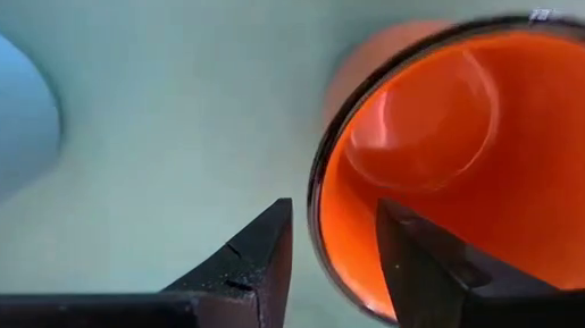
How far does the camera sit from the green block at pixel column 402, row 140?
I can't find the green block in this picture.
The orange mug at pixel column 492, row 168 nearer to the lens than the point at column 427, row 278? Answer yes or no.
no
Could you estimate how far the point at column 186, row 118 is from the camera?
21.0cm or so.
